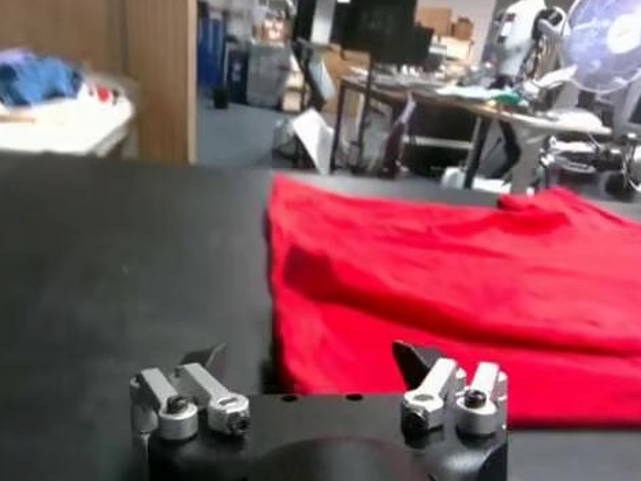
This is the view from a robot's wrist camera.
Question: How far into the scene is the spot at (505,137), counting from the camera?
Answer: 2969 mm

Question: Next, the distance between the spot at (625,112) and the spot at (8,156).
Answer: 2141 mm

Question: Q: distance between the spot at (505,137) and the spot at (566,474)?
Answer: 3051 mm

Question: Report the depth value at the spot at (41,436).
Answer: 185 mm

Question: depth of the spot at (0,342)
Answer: 232 mm

